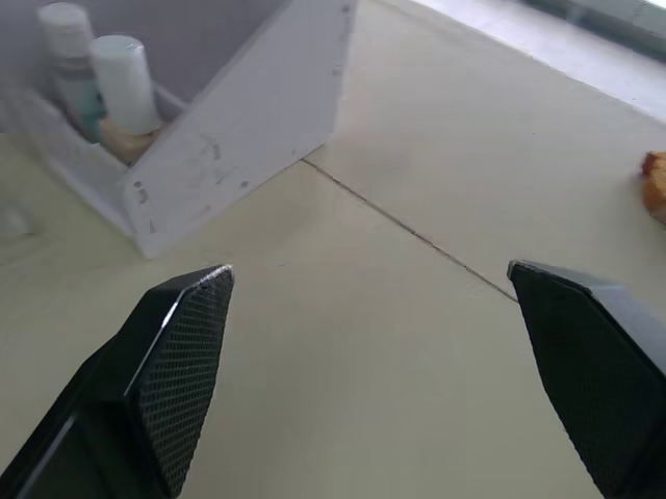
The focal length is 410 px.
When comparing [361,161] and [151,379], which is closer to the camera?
[151,379]

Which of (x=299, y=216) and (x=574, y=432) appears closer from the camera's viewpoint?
(x=574, y=432)

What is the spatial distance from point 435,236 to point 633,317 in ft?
0.865

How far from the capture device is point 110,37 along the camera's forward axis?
203 millimetres

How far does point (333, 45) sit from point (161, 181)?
0.515ft

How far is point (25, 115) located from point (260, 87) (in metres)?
0.154

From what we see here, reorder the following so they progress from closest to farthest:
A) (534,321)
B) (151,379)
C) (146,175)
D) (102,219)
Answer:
1. (151,379)
2. (534,321)
3. (146,175)
4. (102,219)

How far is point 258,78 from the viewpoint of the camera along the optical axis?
9.80 inches

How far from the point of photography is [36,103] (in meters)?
0.245

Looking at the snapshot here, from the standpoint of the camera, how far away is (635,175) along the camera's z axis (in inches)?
17.33

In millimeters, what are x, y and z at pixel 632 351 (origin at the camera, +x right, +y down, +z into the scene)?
(45, 16, 61)

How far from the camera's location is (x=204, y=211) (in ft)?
0.934

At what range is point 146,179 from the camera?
8.93 inches

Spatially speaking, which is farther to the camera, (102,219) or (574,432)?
(102,219)

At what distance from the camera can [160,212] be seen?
0.250 metres

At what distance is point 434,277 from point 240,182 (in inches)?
6.24

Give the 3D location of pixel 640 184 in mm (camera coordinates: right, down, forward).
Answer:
(333, -65, 432)

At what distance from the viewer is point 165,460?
0.210ft

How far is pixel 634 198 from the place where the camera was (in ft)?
1.354

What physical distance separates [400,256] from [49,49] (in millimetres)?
255

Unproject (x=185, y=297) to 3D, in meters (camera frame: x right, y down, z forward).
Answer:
(-0.026, 0.010, 0.074)

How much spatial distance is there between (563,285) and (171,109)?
219mm

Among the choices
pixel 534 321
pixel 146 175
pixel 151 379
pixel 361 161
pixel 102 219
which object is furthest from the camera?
pixel 361 161
